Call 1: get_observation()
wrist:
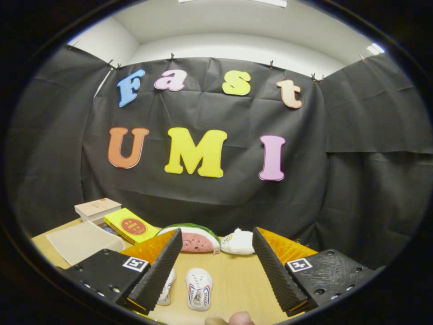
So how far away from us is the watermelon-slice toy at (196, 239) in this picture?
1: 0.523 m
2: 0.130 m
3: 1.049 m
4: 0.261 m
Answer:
1
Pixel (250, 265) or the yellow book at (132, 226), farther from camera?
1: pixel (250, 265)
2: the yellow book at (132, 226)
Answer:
2
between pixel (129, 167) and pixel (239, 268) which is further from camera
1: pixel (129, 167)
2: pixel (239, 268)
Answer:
1
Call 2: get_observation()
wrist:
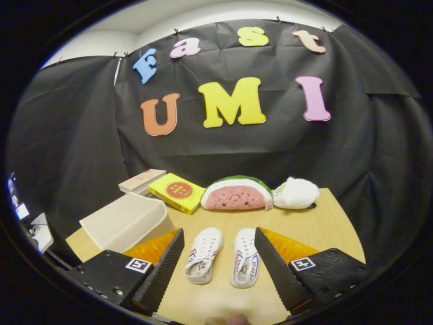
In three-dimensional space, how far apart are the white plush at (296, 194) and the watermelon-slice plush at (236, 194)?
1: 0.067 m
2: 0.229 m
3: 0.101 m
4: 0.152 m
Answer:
2
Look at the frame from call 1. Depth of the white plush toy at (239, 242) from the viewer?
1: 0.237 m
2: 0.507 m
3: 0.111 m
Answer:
2
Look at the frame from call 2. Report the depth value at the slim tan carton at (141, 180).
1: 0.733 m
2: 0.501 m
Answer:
1
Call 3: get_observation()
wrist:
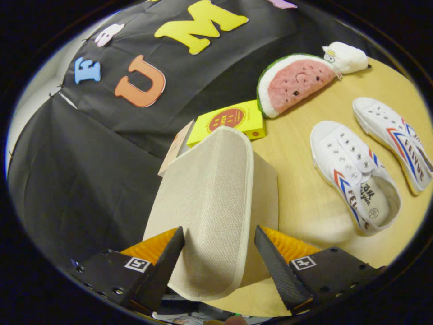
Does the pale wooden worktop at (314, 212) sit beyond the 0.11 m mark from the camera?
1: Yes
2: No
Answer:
1
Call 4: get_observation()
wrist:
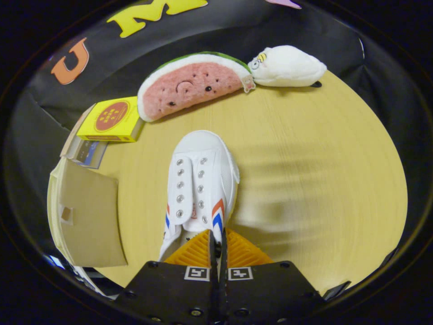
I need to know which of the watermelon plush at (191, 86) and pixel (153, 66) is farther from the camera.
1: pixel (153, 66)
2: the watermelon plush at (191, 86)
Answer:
1
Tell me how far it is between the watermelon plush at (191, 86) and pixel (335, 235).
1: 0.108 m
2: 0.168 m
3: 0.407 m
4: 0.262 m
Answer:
3
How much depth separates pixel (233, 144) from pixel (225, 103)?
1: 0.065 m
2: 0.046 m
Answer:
1
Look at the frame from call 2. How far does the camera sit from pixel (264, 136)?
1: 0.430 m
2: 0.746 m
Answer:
2
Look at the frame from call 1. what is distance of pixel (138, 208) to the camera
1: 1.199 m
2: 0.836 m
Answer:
2
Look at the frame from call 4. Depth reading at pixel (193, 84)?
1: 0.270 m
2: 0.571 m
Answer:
1
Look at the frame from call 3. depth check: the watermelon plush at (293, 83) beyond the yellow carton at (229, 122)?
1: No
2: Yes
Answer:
1
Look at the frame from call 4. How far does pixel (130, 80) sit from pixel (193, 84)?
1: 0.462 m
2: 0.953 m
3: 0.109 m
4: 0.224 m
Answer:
1
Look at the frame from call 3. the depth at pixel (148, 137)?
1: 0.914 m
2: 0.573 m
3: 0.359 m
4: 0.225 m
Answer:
1
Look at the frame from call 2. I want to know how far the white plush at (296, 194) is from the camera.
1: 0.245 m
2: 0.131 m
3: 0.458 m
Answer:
3
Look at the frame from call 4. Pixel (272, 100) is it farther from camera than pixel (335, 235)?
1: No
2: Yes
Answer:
2
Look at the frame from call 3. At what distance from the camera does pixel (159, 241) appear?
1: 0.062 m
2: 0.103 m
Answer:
2
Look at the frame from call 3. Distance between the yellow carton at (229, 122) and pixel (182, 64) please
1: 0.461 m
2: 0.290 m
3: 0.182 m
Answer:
1
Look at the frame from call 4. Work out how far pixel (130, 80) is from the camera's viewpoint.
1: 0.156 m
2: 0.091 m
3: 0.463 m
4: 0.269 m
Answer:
3
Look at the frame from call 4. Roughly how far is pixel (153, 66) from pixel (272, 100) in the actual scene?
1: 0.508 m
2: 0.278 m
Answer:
1
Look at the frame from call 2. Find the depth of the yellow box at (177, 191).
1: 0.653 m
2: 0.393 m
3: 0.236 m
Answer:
1
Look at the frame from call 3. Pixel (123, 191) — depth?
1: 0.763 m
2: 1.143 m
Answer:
1
